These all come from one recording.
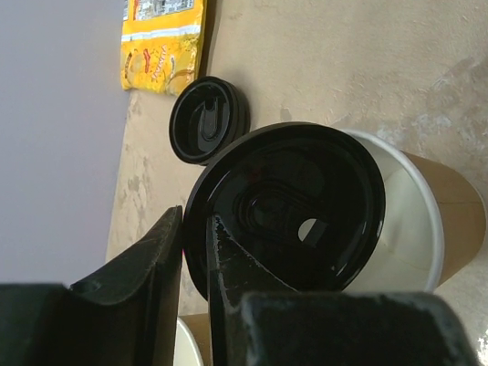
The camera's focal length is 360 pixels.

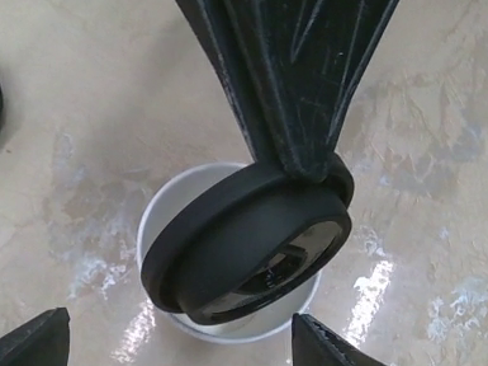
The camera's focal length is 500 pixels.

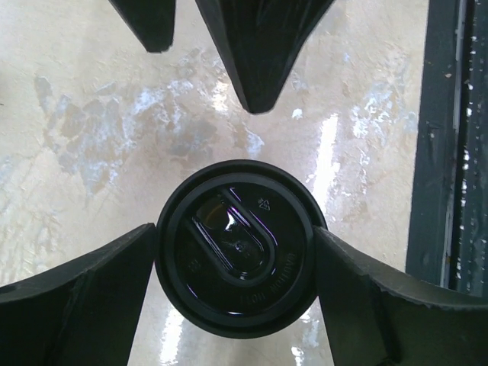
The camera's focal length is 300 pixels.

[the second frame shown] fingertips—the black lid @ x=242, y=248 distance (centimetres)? The Euclidean distance from the gripper fingertips to the black lid @ x=242, y=248 is 3.1 centimetres.
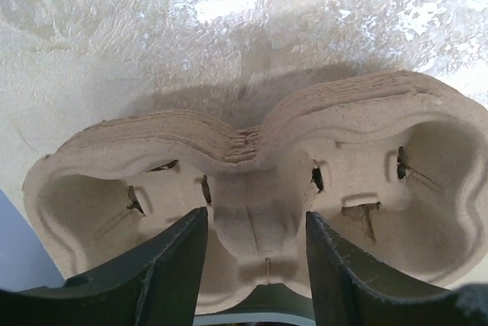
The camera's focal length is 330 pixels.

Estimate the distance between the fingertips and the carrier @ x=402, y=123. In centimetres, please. The carrier @ x=402, y=123 sits 7.3 centimetres from the gripper's fingertips.
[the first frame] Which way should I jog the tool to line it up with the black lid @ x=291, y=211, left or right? The black lid @ x=291, y=211 lies to the gripper's right.
